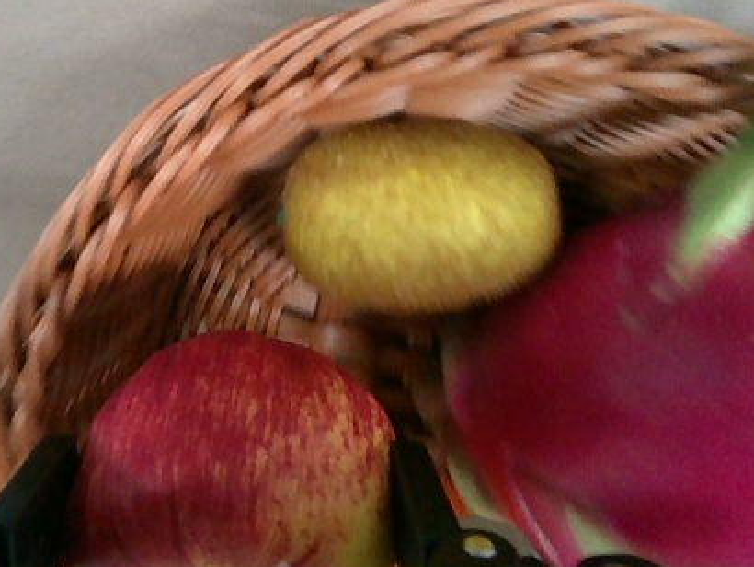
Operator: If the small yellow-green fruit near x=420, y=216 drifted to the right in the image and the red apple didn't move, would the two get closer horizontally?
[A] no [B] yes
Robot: [A] no
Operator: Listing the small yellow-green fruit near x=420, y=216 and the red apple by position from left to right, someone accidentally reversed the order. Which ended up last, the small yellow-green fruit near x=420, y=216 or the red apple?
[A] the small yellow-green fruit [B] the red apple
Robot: [B] the red apple
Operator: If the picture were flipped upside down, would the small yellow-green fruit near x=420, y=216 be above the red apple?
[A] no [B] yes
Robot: [A] no
